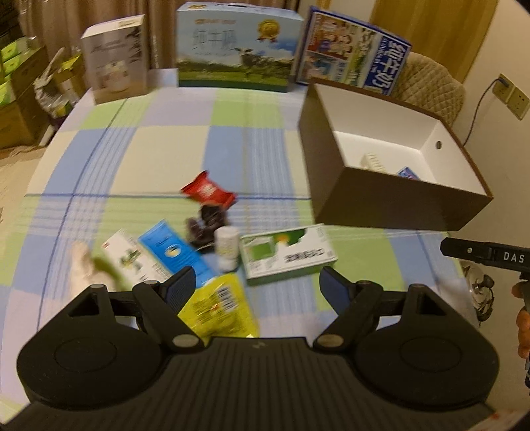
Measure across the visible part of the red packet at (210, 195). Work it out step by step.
Actual size: about 6.3 cm
Edges: (193, 180), (226, 208)
Size in the image = sqrt((226 - 193)^2 + (208 - 180)^2) = 43 px
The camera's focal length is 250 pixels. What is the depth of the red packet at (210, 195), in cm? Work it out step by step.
Distance from the camera = focal length * actual size / size in the image = 250 * 6.3 / 43 = 36.6 cm
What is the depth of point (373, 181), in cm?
27.6
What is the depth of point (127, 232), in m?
0.304
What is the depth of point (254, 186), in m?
0.381
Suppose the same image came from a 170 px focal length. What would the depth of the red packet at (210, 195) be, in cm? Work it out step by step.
Distance from the camera = focal length * actual size / size in the image = 170 * 6.3 / 43 = 24.9 cm
